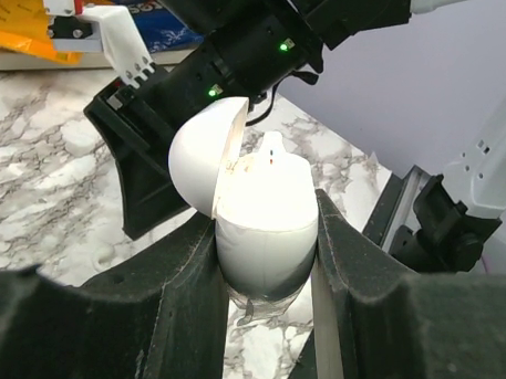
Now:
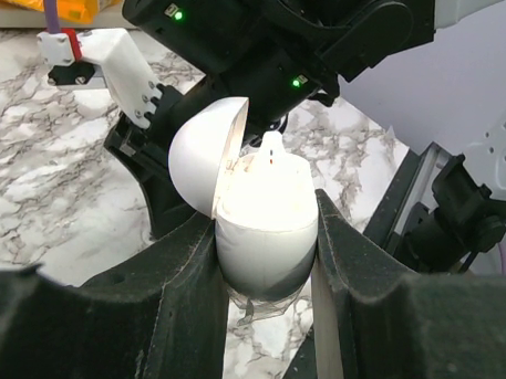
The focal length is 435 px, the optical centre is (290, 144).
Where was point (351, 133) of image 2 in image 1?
[334, 160]
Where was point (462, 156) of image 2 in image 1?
[441, 176]
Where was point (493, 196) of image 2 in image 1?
[469, 212]
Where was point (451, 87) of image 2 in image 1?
[428, 112]
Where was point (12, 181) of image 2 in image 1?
[2, 221]
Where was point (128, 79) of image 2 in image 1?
moved
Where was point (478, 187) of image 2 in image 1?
[455, 204]
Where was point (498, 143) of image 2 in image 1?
[473, 161]
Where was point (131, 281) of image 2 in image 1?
on the gripper
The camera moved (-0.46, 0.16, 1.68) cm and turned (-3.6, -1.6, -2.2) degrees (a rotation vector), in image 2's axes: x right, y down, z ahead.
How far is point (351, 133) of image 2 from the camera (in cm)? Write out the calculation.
Match in image 1: (334, 160)
Lens distortion: small
Without the rotation = (334, 160) rotated by (3.6, 1.6, 2.2) degrees = (346, 135)
Shift in x = 346 − 351 = -5 px, too small to triangulate
Depth ≈ 70.0 cm
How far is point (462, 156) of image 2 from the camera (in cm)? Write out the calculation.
Match in image 1: (441, 176)
Lens distortion: small
Without the rotation = (441, 176) rotated by (3.6, 1.6, 2.2) degrees = (453, 155)
Shift in x = 453 − 462 = -9 px, too small to triangulate
Depth ≈ 46.7 cm
